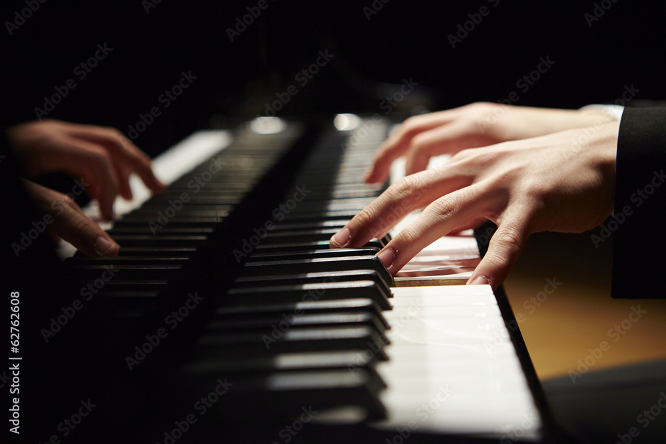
gripper aperture needed for the black piano key at pixel (290, 342)?

0.4 inches

please estimate depth for the black piano key at pixel (290, 342)
A) 65.2 inches
B) 22.2 inches
C) 12.9 inches
D) 38.0 inches

C)

Let me know the length of the black piano key at pixel (290, 342).
A) 2.5 inches
B) 5.0 inches
C) 3.5 inches

C)

